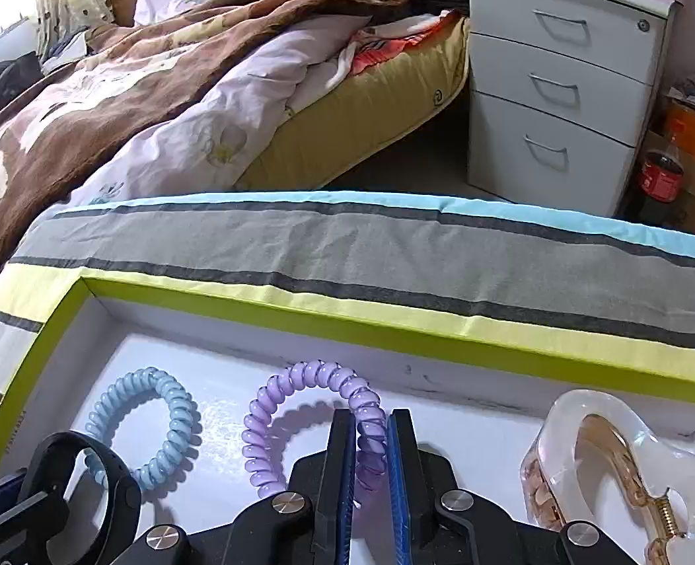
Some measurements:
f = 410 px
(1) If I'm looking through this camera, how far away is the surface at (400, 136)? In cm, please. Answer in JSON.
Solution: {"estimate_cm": 76.2}
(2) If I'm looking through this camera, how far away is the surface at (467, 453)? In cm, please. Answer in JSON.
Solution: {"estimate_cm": 12.0}
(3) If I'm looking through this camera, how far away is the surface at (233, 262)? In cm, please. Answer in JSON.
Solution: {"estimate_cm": 19.7}
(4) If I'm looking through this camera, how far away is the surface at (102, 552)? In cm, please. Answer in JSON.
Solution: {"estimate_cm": 9.1}
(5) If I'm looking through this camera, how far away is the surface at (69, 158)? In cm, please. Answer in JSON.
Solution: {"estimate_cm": 45.6}
